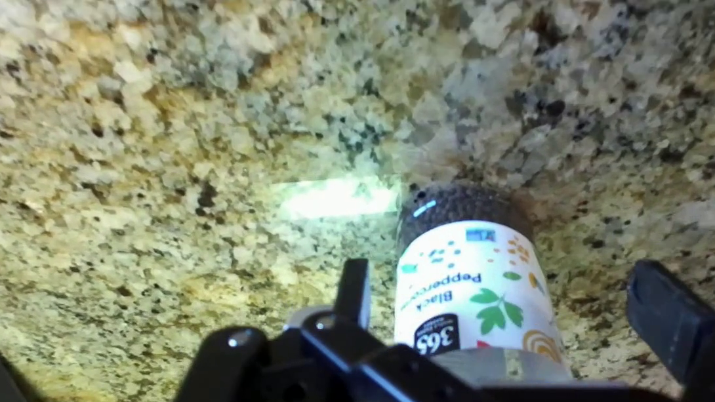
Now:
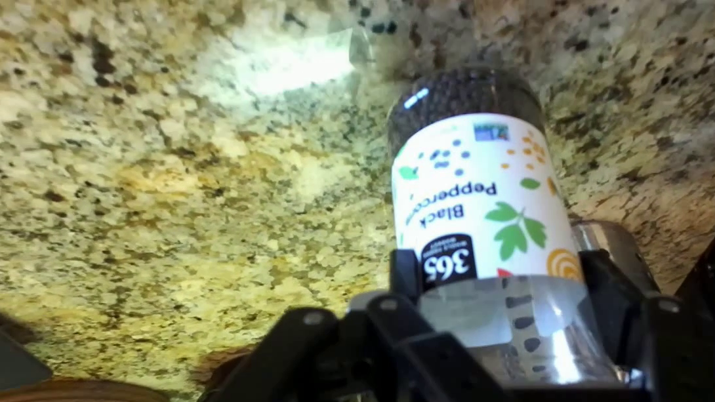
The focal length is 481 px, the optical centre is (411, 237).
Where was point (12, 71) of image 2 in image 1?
[136, 194]
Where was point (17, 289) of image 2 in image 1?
[55, 365]
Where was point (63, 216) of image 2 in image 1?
[124, 309]
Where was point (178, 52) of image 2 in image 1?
[267, 200]
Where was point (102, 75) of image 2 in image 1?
[202, 207]
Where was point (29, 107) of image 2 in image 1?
[136, 221]
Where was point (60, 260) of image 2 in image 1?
[104, 346]
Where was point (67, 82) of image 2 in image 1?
[173, 208]
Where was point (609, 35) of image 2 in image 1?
[622, 239]
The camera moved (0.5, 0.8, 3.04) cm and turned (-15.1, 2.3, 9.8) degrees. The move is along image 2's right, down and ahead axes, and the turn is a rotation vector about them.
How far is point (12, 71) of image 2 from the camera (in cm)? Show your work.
Same point in image 1: (136, 194)
Lens distortion: small
With the camera's turn undone = (136, 194) rotated by (15.1, -2.3, -9.8) degrees = (81, 112)
Shift in x = 81 - 12 = 69 px
Pixels from centre = 81 - 411 = -330 px
Depth = (focal length * move right - pixels from centre * move ahead) / shift = (481 * 0.5 - (-330) * 3.04) / 69 = (240.5 - (-1003.2)) / 69 = 1243.7 / 69 = 18.0 cm
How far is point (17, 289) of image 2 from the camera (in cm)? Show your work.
Same point in image 1: (55, 365)
Lens distortion: small
With the camera's turn undone = (55, 365) rotated by (15.1, -2.3, -9.8) degrees = (59, 296)
Shift in x = 59 - 17 = 42 px
Pixels from centre = 59 - 411 = -352 px
Depth = (focal length * move right - pixels from centre * move ahead) / shift = (481 * 0.5 - (-352) * 3.04) / 42 = (240.5 - (-1070.08)) / 42 = 1310.58 / 42 = 31.2 cm
